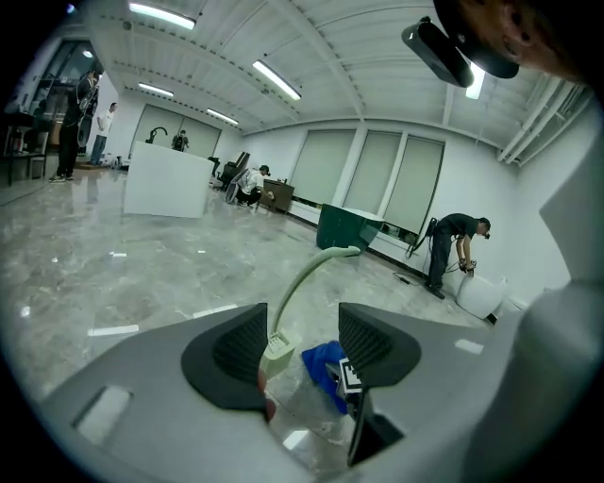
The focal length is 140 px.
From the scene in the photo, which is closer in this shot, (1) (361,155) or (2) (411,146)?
(2) (411,146)

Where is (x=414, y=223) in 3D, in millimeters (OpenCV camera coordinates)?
(1973, -280, 2219)

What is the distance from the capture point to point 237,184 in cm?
251.2

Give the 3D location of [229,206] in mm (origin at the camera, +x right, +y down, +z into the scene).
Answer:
(-1353, -578, 2332)

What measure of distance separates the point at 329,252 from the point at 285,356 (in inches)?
11.21

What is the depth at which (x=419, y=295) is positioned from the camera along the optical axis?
117.2 centimetres

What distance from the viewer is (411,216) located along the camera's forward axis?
2247 mm

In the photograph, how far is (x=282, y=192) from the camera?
132.57 inches

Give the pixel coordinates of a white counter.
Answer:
(168, 179)

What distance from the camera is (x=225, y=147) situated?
5.097 meters

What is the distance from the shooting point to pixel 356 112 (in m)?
2.481

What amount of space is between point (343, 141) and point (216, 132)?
5.343 metres

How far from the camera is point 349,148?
2938 millimetres

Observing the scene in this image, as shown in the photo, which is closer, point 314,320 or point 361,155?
point 314,320

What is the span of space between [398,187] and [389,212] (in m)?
0.535

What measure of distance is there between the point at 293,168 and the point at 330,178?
4.089 feet

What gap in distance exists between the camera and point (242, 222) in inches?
63.38

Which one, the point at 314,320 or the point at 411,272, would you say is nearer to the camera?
the point at 314,320
